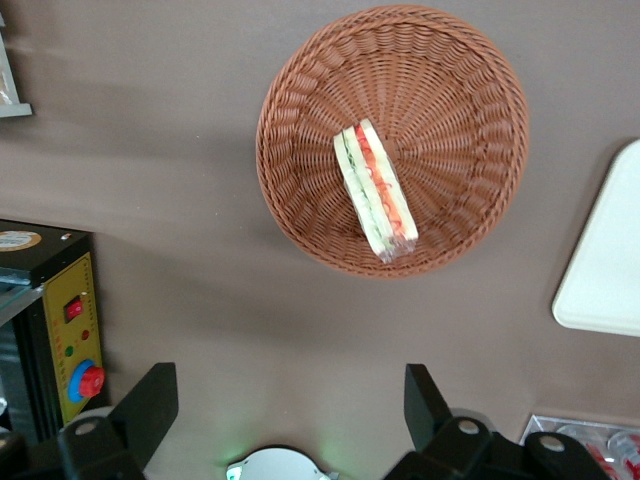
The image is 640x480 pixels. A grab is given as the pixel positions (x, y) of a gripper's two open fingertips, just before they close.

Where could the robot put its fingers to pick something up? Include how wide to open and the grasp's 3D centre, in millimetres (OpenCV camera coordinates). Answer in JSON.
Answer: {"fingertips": [[352, 229], [417, 199]], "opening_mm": 73, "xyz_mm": [64, -32, 402]}

